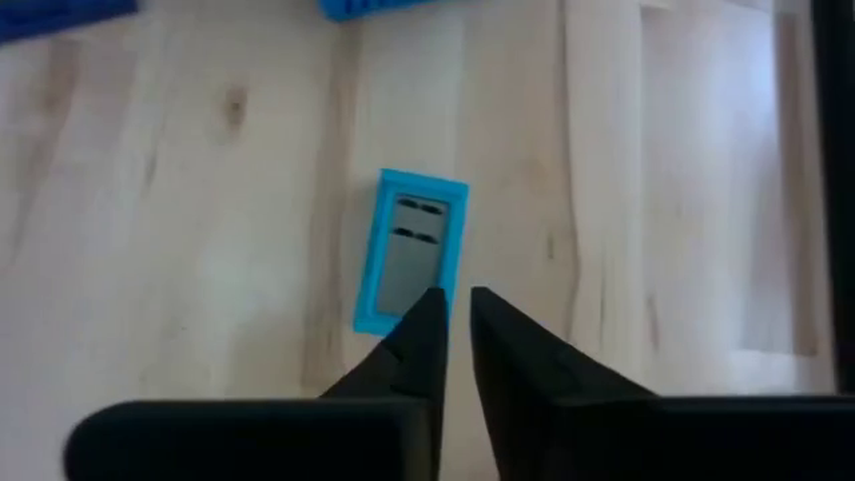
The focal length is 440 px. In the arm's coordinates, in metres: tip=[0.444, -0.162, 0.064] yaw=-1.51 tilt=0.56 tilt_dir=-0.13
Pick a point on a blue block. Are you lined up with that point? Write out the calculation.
Blue block: pixel (413, 247)
Spot straight below the gripper: (433, 317)
Gap right in the picture: about -0.009 m
Gap up in the picture: about 0.027 m
Picture right, in the arm's axes = (cos(yaw), sin(yaw)) = (cos(-1.51), sin(-1.51)) = (0.061, -0.998)
Picture up, in the arm's axes = (-sin(yaw), cos(yaw)) = (0.998, 0.061)
Move = gap right * picture right + gap up * picture up = -0.009 * (0.061, -0.998) + 0.027 * (0.998, 0.061) = (0.026, 0.011) m
Target = tip + move = (0.444, -0.162) + (0.026, 0.011) = (0.470, -0.151) m
Length of the move = sqrt(0.026^2 + 0.011^2) = 0.028 m
Lined up (within 0.02 m)? 0.028 >= 0.02, so no
